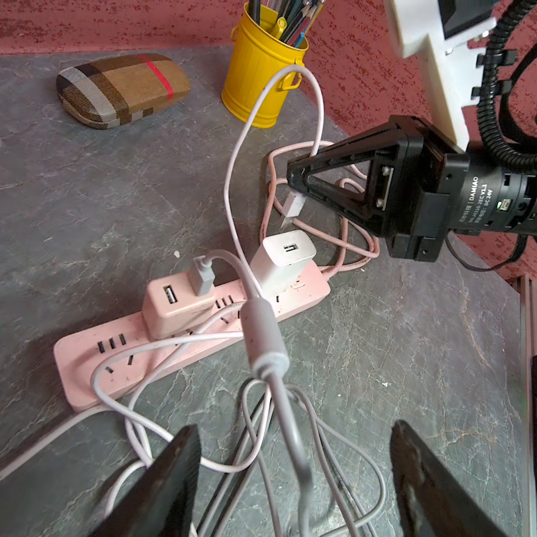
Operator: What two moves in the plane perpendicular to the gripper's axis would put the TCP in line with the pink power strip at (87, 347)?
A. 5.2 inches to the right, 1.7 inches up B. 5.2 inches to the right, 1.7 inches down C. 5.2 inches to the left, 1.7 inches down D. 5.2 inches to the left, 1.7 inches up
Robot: C
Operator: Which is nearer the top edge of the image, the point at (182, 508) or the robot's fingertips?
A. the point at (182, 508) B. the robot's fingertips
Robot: B
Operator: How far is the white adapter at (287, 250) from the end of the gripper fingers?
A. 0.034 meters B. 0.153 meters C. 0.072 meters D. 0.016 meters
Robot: B
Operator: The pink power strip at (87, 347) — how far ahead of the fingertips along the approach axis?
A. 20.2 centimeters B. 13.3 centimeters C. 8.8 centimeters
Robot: C
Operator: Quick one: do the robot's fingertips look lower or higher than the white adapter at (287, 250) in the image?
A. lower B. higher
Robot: A
